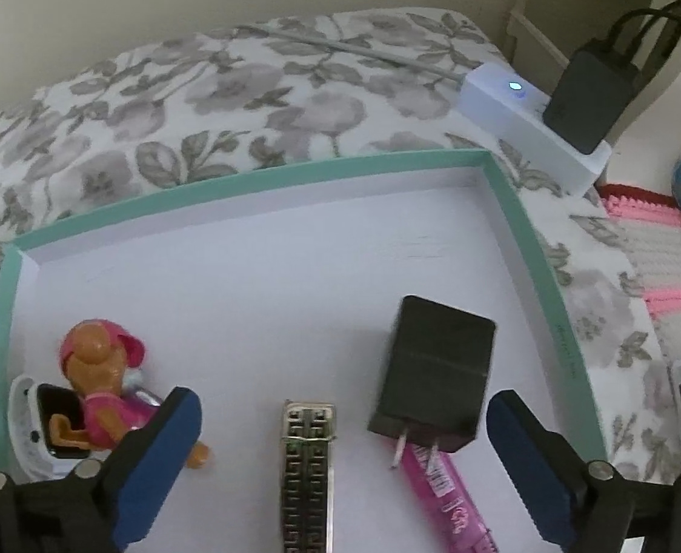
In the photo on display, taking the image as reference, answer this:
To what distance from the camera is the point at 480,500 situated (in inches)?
5.40

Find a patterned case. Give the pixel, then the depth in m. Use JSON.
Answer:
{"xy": [308, 489], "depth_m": 0.126}

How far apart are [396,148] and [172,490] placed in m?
0.229

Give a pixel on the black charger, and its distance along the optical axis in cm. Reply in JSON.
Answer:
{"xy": [437, 374], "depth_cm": 12.9}

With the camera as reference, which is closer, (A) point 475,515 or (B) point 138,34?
(A) point 475,515

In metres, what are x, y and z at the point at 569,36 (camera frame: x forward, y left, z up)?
(0.301, -0.262, 0.278)

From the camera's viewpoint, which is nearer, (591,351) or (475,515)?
(475,515)

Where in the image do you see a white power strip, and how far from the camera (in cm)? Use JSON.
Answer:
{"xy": [510, 114], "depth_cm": 21.6}

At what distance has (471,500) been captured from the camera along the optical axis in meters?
0.130

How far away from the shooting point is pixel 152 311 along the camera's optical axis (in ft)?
0.569

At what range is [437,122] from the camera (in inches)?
9.40

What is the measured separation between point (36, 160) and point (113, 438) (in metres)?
0.268

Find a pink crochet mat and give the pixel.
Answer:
[667, 247]

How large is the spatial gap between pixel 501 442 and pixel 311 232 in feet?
0.451

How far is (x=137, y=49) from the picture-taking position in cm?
29.8

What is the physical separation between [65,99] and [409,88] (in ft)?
1.083

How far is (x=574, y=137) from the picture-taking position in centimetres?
19.2

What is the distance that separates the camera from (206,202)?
18.4 cm

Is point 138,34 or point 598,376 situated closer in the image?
point 598,376

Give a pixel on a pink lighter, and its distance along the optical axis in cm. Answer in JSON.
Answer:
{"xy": [452, 507], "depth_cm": 12.6}

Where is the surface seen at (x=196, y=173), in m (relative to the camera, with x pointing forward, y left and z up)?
(0.215, 0.090, 0.065)

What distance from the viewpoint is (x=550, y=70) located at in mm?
320

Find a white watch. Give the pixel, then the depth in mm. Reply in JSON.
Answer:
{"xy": [43, 429], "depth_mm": 113}
